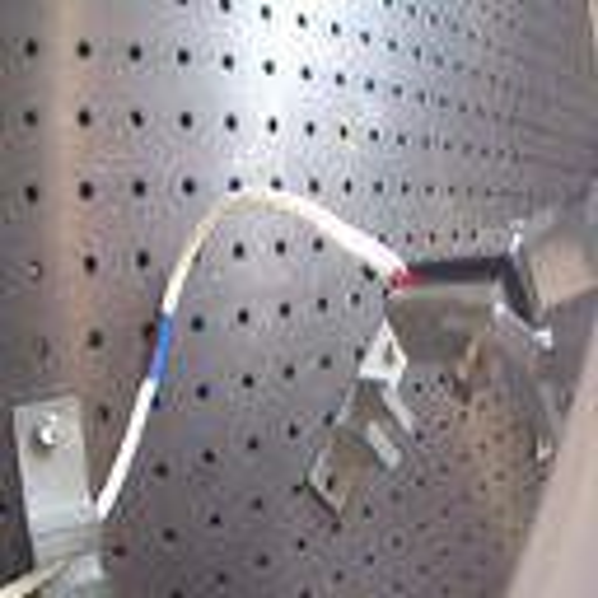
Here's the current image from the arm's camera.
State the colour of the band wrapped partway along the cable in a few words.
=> Blue
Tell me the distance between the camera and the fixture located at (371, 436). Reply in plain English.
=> About 25.8 centimeters.
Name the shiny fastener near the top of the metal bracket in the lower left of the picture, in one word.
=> Screw
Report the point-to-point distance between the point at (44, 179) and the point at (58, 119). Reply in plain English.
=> Somewhere around 2.2 centimeters.
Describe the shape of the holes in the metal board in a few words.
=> Small and round
